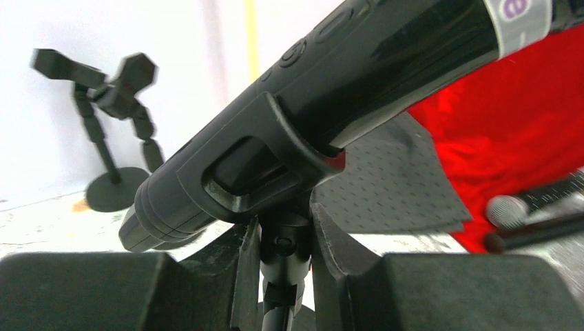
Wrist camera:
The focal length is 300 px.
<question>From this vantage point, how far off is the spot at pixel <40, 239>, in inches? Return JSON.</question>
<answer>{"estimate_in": 17.5}</answer>
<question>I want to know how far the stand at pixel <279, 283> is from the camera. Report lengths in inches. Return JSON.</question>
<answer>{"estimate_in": 5.1}</answer>
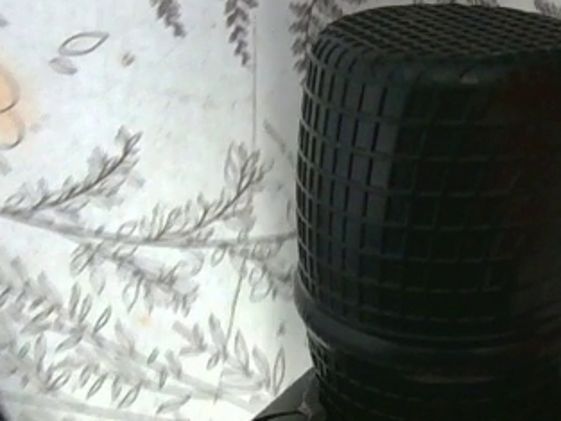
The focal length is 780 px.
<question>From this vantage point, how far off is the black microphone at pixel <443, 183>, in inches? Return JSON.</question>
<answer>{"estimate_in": 3.6}</answer>
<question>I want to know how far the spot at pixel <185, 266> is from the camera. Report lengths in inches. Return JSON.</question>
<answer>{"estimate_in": 6.6}</answer>
